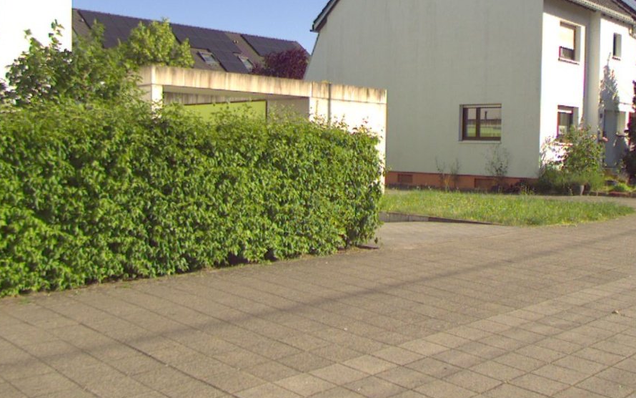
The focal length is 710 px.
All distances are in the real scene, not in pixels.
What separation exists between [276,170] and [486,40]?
58.9 ft

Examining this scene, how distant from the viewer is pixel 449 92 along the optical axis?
25.3 m

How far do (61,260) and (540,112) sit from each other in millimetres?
19341

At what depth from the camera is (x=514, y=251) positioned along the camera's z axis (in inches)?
366

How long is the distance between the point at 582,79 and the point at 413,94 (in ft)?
19.5

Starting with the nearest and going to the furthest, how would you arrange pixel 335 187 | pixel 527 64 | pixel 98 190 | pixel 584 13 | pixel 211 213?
pixel 98 190, pixel 211 213, pixel 335 187, pixel 527 64, pixel 584 13

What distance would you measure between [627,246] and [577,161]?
13629 mm

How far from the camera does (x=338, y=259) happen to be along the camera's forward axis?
814cm

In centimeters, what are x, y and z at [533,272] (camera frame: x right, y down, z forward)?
(237, 77, 789)

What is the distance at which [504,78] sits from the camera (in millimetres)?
23841

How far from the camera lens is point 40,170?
6.31m

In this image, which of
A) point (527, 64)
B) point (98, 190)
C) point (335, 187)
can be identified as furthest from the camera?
point (527, 64)

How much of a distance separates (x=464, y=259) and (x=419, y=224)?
370cm

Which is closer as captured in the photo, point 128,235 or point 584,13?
point 128,235

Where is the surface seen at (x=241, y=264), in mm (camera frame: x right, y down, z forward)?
(-819, 666, 7583)

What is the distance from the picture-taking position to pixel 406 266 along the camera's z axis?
781cm

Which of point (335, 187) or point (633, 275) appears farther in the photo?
point (335, 187)

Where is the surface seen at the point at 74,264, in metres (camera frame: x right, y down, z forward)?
(-2.27, 0.58, 6.63)

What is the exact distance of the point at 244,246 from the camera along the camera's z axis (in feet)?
26.1

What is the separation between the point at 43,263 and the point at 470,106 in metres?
21.5

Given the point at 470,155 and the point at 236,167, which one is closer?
the point at 236,167

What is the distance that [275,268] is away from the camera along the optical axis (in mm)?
7540

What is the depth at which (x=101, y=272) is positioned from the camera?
22.1ft
